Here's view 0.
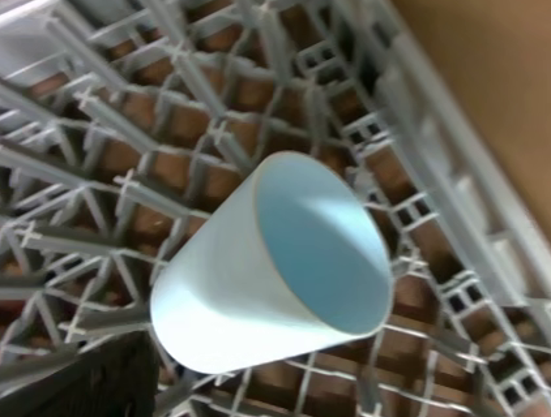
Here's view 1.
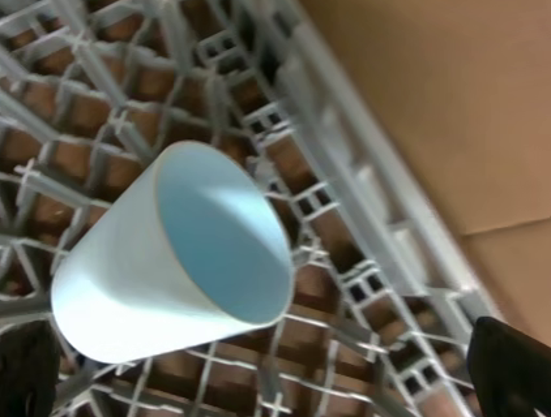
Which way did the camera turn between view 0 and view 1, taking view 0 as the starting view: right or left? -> Right
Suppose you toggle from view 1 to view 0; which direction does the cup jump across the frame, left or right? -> Right
